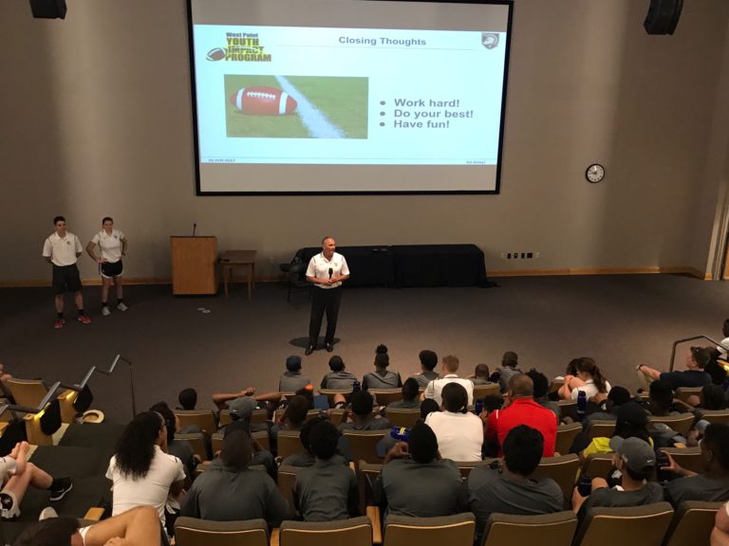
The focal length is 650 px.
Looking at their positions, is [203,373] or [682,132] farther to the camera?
[682,132]

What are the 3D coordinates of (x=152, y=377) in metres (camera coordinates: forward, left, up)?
(7.61, 2.48, -1.22)

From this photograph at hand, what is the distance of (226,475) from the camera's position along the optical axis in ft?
11.4

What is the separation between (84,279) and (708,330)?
32.9 ft

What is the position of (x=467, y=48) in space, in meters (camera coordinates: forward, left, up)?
(11.03, -1.74, 3.80)

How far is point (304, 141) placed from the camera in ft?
36.2

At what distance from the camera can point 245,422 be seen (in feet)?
14.9

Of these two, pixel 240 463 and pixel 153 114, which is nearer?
pixel 240 463

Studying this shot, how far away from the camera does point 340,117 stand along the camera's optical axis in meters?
11.0

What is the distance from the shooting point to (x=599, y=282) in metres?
11.8

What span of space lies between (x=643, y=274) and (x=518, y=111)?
393 cm

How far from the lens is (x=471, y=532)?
3.20 metres

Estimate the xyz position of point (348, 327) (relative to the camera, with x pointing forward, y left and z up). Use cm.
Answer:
(936, 23, -78)

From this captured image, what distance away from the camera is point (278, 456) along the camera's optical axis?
4.63 metres

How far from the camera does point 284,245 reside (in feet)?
37.6

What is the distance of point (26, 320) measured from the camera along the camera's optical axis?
30.9ft

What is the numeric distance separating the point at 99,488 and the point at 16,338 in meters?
5.25

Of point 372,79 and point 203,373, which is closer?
point 203,373

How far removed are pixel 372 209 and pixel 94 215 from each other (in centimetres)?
473

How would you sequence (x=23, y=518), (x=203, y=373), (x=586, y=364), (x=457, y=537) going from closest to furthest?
1. (x=457, y=537)
2. (x=23, y=518)
3. (x=586, y=364)
4. (x=203, y=373)

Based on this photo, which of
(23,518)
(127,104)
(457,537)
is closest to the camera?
(457,537)

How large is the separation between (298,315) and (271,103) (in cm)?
365

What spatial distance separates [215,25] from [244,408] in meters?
7.56
